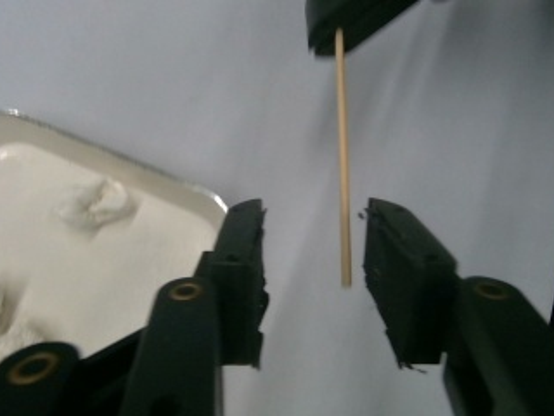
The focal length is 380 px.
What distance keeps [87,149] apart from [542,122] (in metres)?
0.218

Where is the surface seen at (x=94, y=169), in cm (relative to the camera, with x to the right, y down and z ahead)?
(-8.6, -1.8, 17.6)

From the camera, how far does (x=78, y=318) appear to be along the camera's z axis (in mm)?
159

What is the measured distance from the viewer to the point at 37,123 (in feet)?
0.546

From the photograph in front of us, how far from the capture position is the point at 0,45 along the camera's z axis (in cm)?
20.2

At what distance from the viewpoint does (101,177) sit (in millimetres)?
175

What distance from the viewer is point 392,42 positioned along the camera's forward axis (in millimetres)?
200

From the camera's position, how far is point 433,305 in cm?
7.1

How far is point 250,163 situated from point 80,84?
10.1cm

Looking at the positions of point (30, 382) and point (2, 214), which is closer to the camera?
point (30, 382)

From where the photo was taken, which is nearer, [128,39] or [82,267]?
[82,267]

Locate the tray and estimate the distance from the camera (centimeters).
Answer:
[123,160], 16.2 centimeters

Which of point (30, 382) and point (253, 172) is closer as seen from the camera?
point (30, 382)

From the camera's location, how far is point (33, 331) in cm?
15.7

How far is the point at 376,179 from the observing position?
0.178 metres

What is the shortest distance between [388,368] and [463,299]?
10.1 centimetres

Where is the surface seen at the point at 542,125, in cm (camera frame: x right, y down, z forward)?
(13.1, -4.1, 18.5)

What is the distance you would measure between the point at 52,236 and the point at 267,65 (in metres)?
0.134
